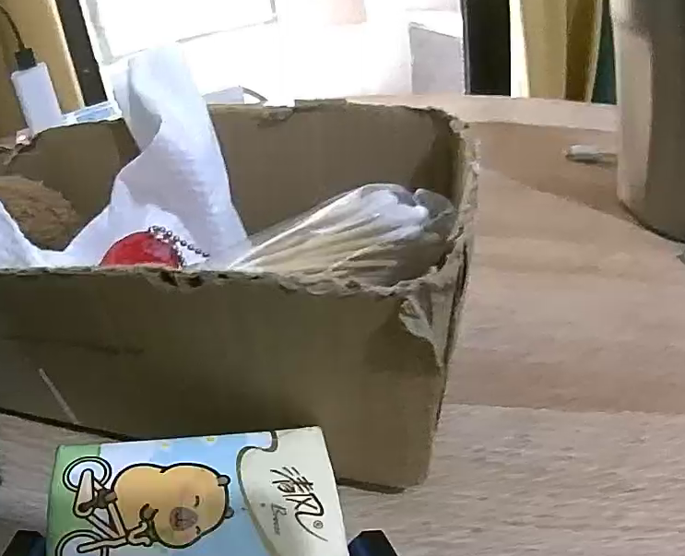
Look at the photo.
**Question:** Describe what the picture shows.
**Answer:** A worn, open cardboard box holding a white cloth or tissue, a red round item with a bead chain and a clear bag of thin sticks stands on a wooden table, with a cartoon-printed pack in front of it.

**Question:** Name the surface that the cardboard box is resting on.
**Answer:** A wooden tabletop.

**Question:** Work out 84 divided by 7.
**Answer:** It's 12.

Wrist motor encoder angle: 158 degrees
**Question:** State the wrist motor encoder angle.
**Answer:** The wrist motor encoder angle is 158 degrees.

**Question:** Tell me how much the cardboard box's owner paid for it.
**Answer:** Can't tell from the photo.

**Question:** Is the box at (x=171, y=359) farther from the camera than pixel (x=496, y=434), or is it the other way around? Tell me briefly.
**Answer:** Farther: pixel (x=496, y=434)

